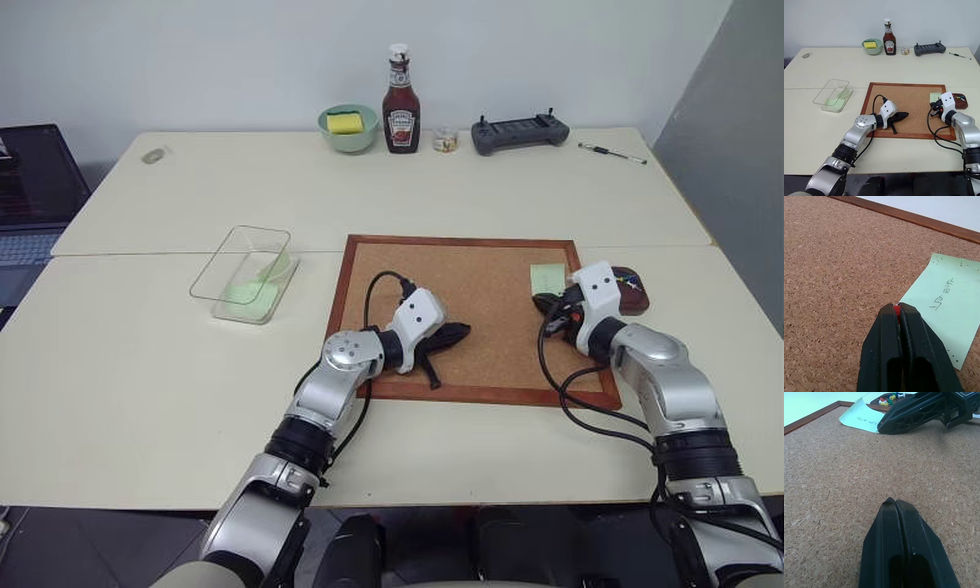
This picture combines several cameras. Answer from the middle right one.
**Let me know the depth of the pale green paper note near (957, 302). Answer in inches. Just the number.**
4.6

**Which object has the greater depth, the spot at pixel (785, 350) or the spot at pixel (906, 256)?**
spot at pixel (906, 256)

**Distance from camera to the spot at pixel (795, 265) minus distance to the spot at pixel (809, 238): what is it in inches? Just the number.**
-1.0

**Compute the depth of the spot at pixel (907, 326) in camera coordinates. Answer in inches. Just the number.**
2.9

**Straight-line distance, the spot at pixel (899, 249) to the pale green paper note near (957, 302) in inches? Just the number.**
2.9

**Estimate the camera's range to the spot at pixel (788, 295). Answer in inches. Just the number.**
4.7

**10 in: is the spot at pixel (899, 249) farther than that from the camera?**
No.

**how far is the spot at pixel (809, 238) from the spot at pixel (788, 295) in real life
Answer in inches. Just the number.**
2.9

